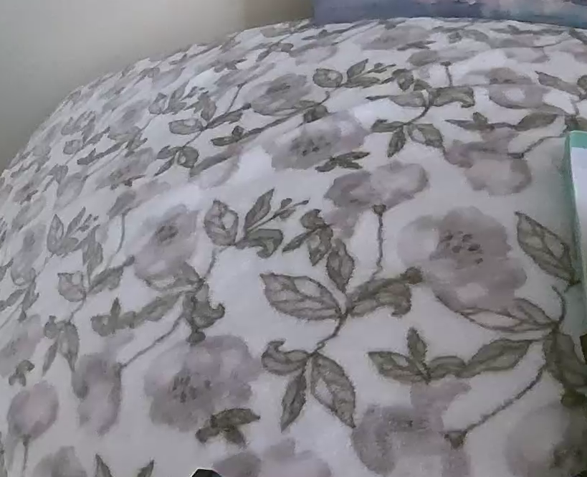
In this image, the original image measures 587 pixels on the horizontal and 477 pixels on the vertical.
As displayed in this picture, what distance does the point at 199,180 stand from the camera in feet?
1.162

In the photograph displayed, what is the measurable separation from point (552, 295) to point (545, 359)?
0.038 metres

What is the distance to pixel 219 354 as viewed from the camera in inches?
9.66

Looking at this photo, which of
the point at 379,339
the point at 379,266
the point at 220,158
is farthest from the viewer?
the point at 220,158

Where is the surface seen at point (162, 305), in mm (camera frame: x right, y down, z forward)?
(-89, 40, 286)

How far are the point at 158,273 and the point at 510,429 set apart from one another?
248 mm

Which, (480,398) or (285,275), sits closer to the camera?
(480,398)

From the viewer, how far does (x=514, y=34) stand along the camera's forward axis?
0.390 m

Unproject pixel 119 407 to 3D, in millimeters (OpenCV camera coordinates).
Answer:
(-114, 96, 247)

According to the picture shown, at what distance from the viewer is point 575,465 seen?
0.473 feet

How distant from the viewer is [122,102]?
1.847 ft

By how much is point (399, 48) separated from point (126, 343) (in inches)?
14.34

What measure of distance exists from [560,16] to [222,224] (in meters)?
0.420

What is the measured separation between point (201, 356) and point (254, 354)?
1.38 inches

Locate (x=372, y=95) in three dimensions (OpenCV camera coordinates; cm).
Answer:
(6.2, -12.7, 36.8)

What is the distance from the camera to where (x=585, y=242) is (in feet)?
0.692

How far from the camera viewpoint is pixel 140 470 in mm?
215

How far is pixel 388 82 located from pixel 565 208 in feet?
0.664

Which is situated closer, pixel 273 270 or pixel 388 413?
pixel 388 413

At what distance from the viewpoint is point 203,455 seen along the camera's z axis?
208mm

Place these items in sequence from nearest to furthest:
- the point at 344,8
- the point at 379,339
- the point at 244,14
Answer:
the point at 379,339 → the point at 344,8 → the point at 244,14

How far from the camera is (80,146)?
52.3 centimetres

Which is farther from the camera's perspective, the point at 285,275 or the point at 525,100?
the point at 525,100
